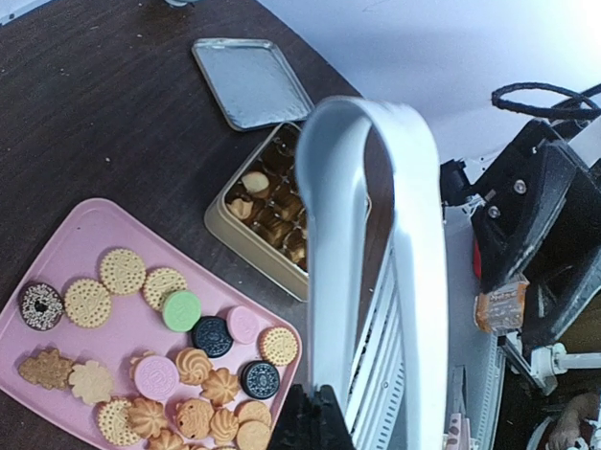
- Tell me the depth offset from the pink tray near (93, 234) to point (300, 77). Measure in centimeters. Number only.
= 29.5
- What's the distance from my viewpoint to the dark round cookies near (211, 334)? Measure in centimeters. Number only.
= 31.5
- For this photo, is the small orange sticker near (500, 305) or point (269, 222) closer to the camera?
= point (269, 222)
- Depth estimate for point (508, 11), please. Measure in centimeters. Number only.
= 46.2
- Give an estimate of the distance between point (300, 77) and the small orange sticker near (500, 305). Measure in centimeters. Number only.
= 65.3
- Please report the distance between the lens and point (266, 415). Measure in centimeters. Number only.
= 32.1
- Which is at a greater distance from the camera, point (182, 267) or point (528, 14)?
= point (528, 14)
- I'd like the distance from the camera to point (381, 262). Measure in centimeters. Number only.
= 53.8
